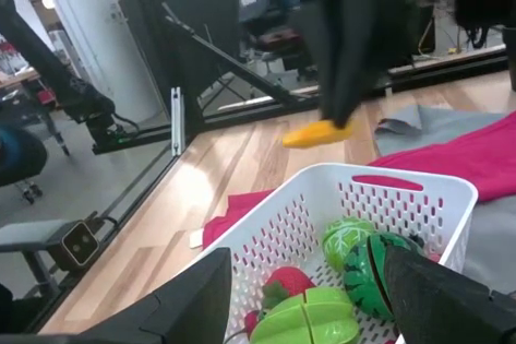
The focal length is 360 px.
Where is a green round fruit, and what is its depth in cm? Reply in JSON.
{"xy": [350, 229], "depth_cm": 28.4}
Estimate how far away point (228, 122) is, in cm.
77.6
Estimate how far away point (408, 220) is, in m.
0.267
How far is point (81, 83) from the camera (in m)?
0.782
